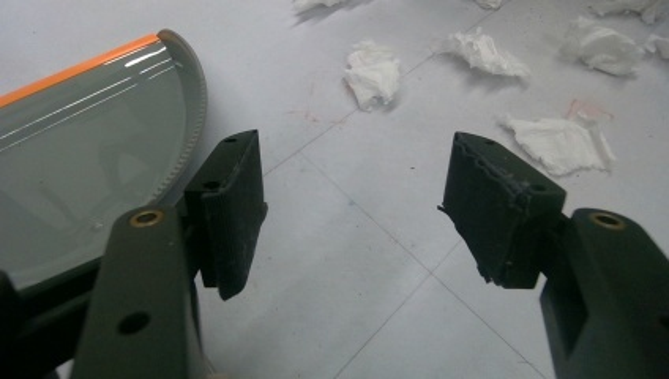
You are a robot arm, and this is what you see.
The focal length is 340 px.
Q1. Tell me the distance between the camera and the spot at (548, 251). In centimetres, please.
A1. 7.7cm

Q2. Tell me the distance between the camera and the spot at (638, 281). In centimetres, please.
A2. 5.8cm

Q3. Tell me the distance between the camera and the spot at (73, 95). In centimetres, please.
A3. 20.2cm

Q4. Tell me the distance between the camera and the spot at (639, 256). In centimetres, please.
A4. 6.3cm

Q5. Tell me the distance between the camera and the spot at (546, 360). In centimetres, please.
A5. 13.9cm

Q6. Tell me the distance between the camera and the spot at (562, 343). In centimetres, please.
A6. 6.6cm

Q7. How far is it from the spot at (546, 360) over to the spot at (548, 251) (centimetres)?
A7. 9.2cm

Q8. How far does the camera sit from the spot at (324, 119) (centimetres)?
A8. 20.2cm

